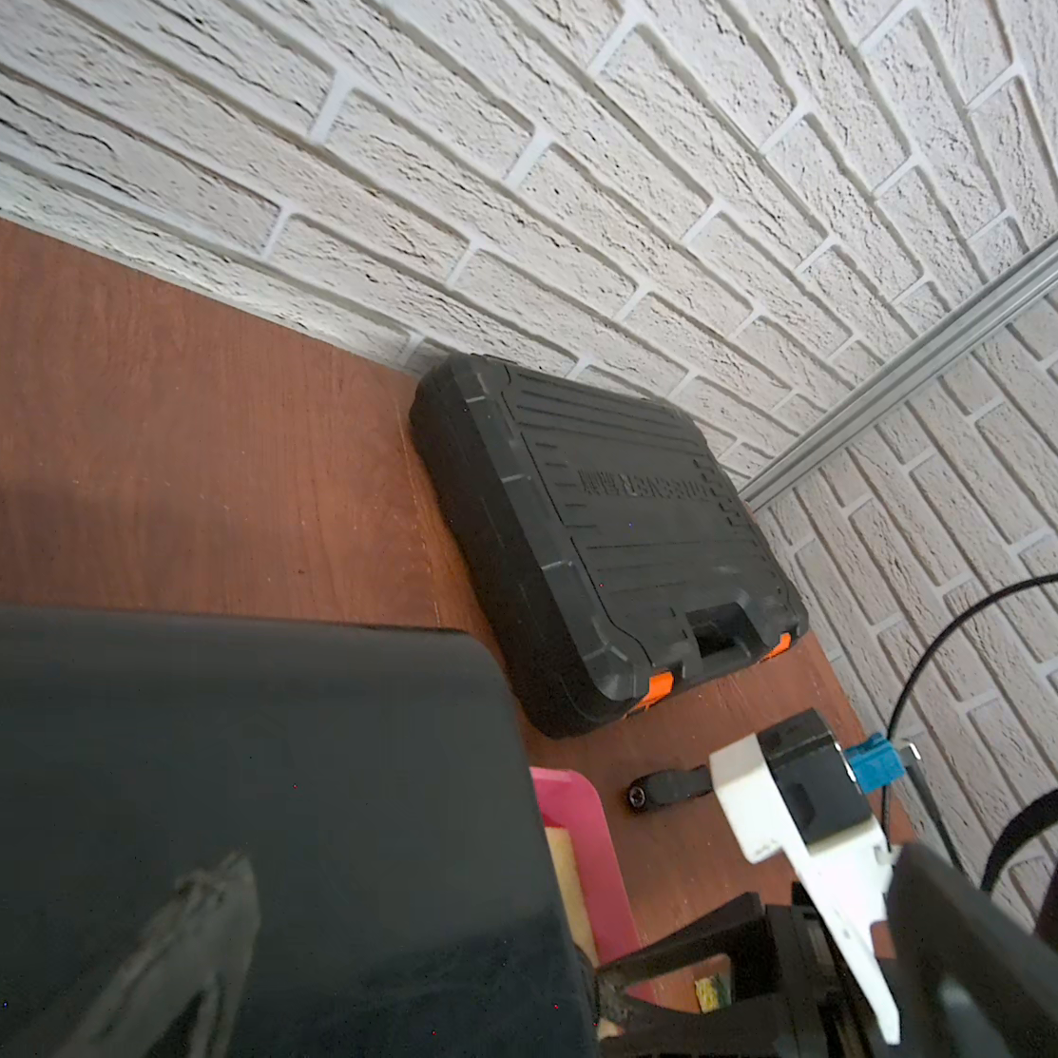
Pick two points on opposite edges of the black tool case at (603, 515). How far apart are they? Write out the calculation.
Actual span ≈ 25.9 cm
Opposite edges: (546, 375), (676, 690)
Apparent span = sqrt((676 - 546)^2 + (690 - 375)^2) = 341 px
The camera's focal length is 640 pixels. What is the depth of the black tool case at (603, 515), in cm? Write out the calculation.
Distance from the camera = focal length * actual span / apparent span = 640 * 25.9 / 341 = 48.6 cm
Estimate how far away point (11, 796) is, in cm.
10.5
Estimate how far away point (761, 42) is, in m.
0.46
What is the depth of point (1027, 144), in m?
0.61
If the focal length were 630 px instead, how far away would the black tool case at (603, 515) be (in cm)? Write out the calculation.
Distance from the camera = focal length * actual span / apparent span = 630 * 25.9 / 341 = 47.9 cm
